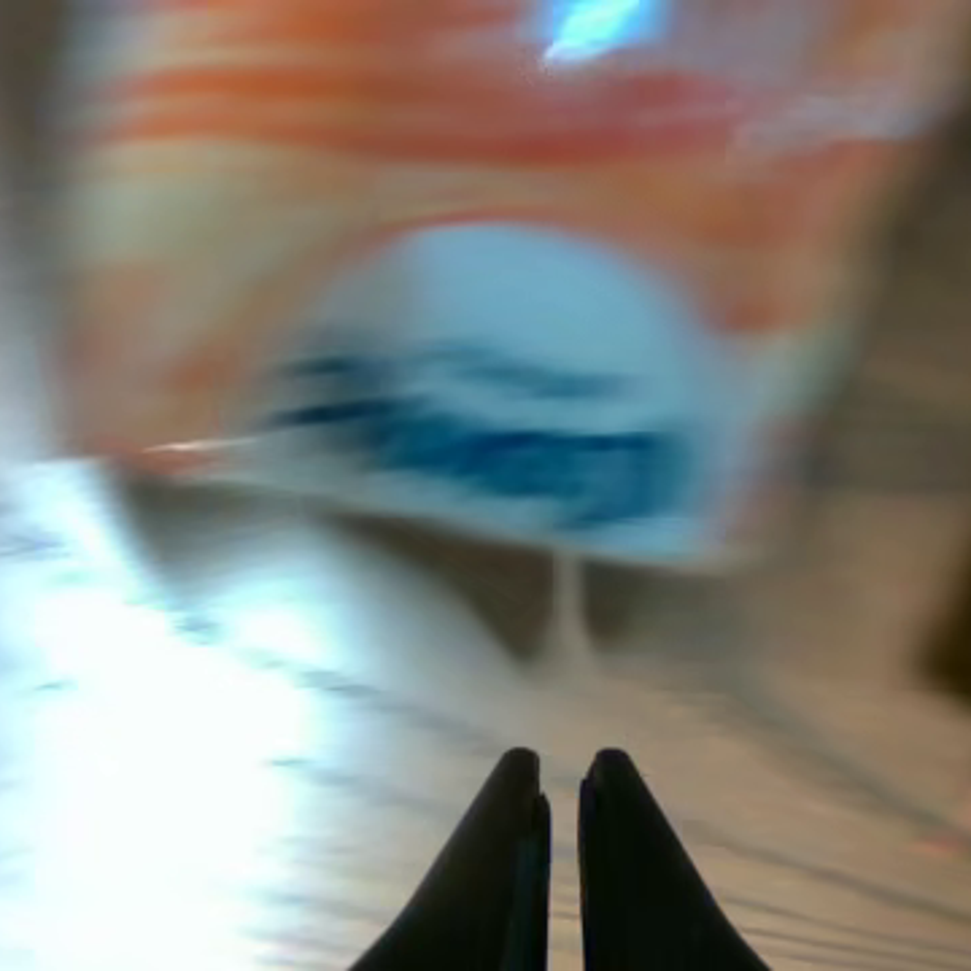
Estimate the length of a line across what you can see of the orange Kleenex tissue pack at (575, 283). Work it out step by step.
Real span: about 7.7 cm
Opposite edges: (71, 283), (859, 283)
Span in pixels = 859 - 71 = 788 px
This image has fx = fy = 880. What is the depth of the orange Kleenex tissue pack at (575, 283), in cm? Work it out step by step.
Depth = focal length * real span / span in pixels = 880 * 7.7 / 788 = 8.6 cm
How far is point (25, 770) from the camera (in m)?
0.101
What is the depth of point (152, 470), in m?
0.087
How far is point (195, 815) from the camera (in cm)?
10.9
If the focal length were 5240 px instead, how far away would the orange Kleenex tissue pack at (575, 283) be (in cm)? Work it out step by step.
Depth = focal length * real span / span in pixels = 5240 * 7.7 / 788 = 51.2 cm
